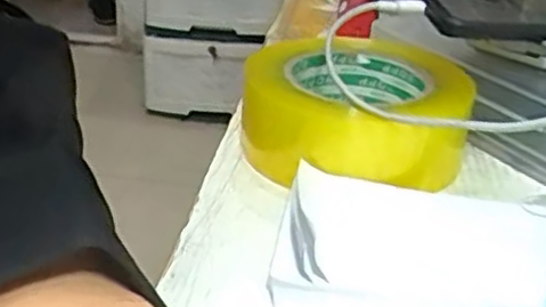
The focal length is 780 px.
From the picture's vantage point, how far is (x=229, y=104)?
2.338m

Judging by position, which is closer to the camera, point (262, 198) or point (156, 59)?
point (262, 198)

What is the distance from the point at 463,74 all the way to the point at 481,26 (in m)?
0.046

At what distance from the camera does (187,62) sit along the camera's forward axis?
7.819 ft

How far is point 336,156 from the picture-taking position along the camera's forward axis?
0.399 meters

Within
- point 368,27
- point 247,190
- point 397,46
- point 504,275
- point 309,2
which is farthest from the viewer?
point 309,2

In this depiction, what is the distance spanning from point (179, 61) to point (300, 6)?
1712 mm

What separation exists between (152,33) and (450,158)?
200.1cm

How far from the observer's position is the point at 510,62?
0.470m

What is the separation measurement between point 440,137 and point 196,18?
1930mm

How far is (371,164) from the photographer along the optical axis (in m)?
0.398

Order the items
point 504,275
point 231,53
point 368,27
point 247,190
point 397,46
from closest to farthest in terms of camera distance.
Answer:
point 504,275 → point 247,190 → point 397,46 → point 368,27 → point 231,53

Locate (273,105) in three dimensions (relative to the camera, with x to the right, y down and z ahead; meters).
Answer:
(0.000, -0.027, 0.432)

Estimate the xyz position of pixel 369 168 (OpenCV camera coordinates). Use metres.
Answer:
(0.049, 0.008, 0.400)

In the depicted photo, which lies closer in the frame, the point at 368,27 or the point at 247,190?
the point at 247,190

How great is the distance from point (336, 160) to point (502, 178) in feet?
0.393

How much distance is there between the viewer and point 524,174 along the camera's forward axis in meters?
0.449

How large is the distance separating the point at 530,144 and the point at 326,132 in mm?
121

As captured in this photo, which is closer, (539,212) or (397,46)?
(539,212)

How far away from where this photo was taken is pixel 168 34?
2.332 m

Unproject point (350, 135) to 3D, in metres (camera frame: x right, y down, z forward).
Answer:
(0.039, -0.009, 0.390)

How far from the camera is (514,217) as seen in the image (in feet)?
1.260

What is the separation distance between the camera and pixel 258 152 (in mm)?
460
